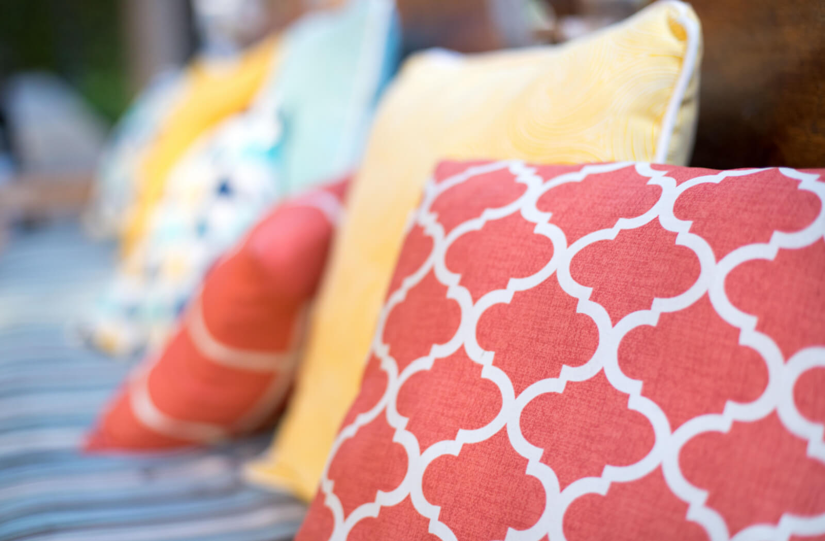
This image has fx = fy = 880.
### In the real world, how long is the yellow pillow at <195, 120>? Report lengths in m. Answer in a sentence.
It measures roughly 0.460 m.

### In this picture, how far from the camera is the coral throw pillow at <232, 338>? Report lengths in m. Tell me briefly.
About 0.857 m from the camera.

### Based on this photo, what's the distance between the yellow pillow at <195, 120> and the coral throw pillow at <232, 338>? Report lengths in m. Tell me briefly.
Approximately 0.788 m.

